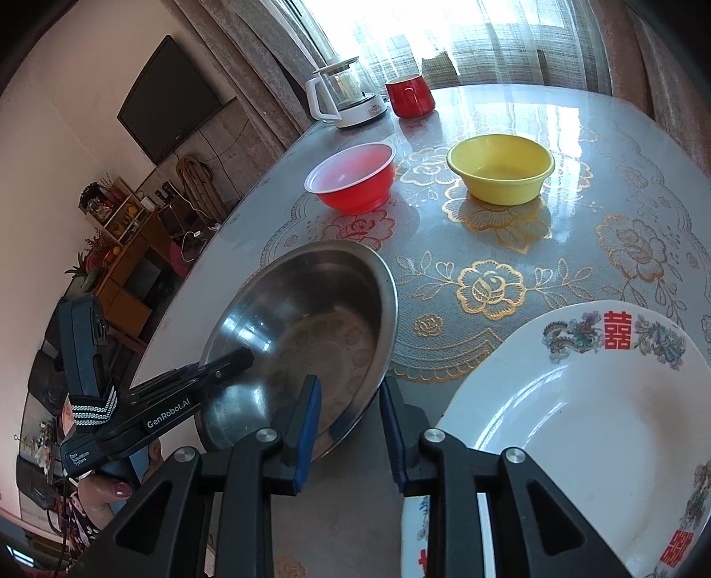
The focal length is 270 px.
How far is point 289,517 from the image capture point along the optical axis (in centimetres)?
15.5

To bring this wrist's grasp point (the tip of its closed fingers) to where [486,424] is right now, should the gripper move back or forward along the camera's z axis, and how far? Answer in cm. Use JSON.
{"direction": "back", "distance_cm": 2.0}

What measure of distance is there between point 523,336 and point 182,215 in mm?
2346

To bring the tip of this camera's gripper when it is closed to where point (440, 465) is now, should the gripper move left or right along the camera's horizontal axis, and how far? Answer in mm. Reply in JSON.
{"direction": "right", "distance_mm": 24}

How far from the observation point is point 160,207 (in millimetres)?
1939

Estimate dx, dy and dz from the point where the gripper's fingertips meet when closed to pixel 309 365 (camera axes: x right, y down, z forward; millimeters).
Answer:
(-30, 4, 67)

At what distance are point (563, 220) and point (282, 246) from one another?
33.0cm

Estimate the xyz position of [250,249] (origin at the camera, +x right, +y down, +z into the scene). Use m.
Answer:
(-0.147, -0.090, 0.381)

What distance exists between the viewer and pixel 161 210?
5.997 feet

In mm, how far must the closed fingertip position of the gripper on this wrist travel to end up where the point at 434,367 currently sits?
76

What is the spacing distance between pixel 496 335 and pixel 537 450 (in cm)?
8.6

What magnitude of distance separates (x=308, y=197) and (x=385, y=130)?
9.04 inches

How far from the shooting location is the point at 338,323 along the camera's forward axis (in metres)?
0.201

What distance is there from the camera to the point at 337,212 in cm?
33.6

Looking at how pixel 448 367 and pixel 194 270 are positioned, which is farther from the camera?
pixel 194 270

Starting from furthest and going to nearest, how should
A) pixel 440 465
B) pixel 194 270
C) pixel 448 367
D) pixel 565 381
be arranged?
pixel 194 270 > pixel 448 367 > pixel 565 381 > pixel 440 465

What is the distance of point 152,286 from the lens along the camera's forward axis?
7.923 feet

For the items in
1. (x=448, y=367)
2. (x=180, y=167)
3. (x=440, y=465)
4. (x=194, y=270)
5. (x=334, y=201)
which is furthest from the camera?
(x=180, y=167)

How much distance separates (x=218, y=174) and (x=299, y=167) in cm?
138.4

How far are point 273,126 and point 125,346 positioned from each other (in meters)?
2.473

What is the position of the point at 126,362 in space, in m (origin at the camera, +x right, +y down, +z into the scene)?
(-2.297, 0.538, 2.084)

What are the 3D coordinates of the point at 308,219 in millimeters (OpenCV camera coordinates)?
(-57, -124, 357)

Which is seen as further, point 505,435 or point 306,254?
point 306,254

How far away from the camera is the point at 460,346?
179 millimetres

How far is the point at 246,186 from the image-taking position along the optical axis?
153.8 centimetres

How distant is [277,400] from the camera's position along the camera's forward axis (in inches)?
7.56

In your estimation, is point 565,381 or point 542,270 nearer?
point 565,381
